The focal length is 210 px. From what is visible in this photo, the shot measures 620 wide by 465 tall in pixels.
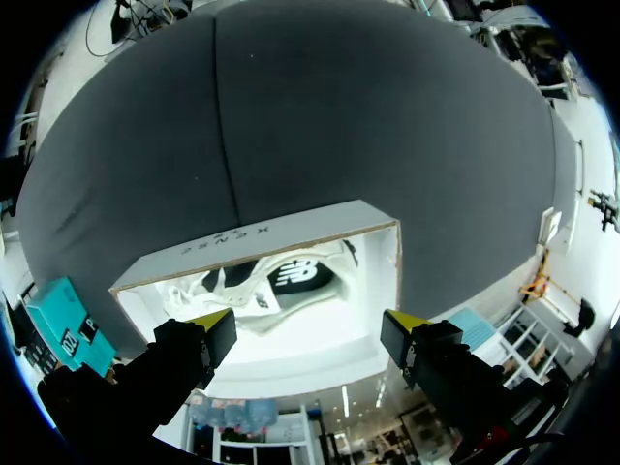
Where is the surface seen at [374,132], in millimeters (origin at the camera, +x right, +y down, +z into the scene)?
(88, -146, 247)

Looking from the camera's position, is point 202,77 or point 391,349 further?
point 202,77

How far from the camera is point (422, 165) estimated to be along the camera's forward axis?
10.74 inches

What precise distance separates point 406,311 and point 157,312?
0.483 m

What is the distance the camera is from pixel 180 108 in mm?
197

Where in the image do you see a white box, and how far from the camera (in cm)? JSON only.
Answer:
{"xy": [243, 237], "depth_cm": 22.9}

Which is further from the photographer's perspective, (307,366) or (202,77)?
(307,366)

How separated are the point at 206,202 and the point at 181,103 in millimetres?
153

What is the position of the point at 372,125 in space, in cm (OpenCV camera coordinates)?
(8.5, -15.5, 24.3)

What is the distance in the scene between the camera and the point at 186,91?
188 mm

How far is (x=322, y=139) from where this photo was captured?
0.243m

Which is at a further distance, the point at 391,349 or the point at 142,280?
the point at 142,280

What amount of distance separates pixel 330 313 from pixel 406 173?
0.263 m

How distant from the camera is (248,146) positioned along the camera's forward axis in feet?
0.767

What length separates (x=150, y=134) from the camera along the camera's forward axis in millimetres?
198

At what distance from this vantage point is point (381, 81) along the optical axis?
0.219 meters

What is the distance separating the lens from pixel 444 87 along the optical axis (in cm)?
22.5

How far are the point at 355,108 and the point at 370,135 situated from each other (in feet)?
0.140
